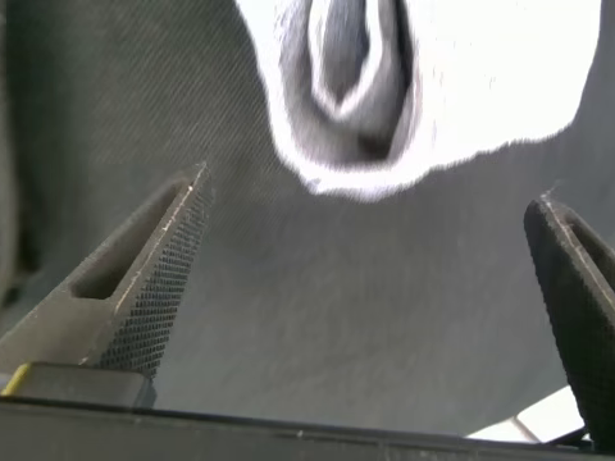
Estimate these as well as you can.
What is the distance between the camera and the surface at x=55, y=147? 15.5 cm
how far is the surface at x=55, y=147 from the surface at x=385, y=190 in real life 14.3 cm
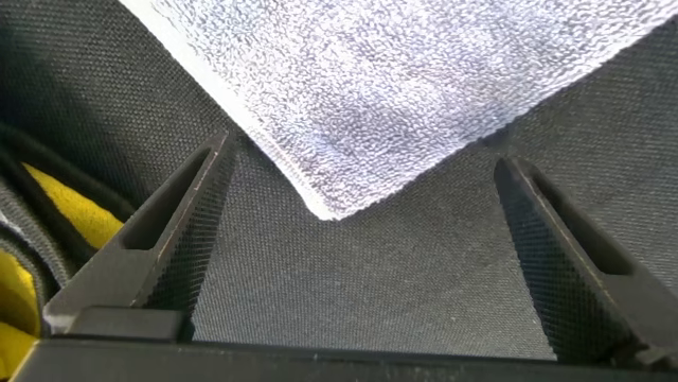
What is the distance between the camera and the surface at x=208, y=301? 17.3 cm
how far is the surface at x=605, y=213 from the surface at x=341, y=230 in real life 10.5 cm
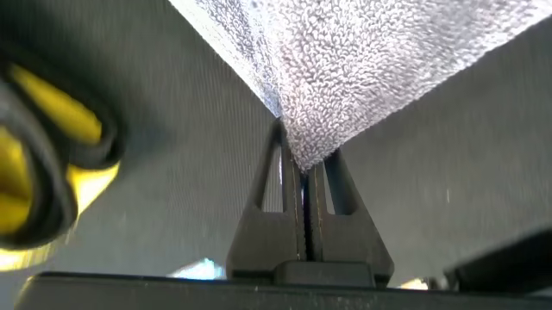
What is the distance between the camera and the surface at x=61, y=257? 22.7 cm
how far is the surface at x=436, y=169 from the surface at x=539, y=157 in real life 5.1 cm
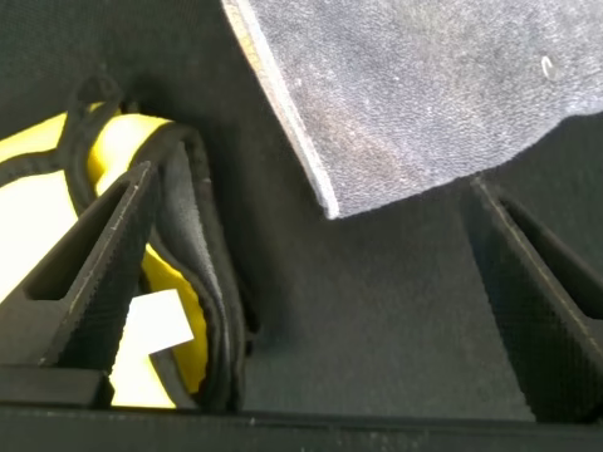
What is the distance between the camera and the surface at x=449, y=392? 24.2 cm
how far is the surface at x=32, y=317 from the surface at x=578, y=177 in real life 24.0 cm
